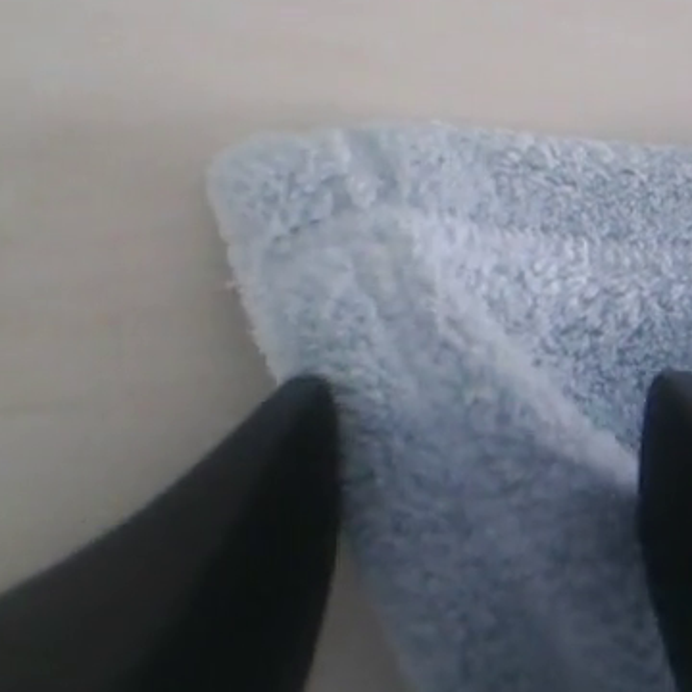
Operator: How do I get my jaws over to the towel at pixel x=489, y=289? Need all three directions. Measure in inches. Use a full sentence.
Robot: In the tool frame, the towel is offset from the fingertips by 0.1 in left, 0.6 in up and 1.0 in forward.
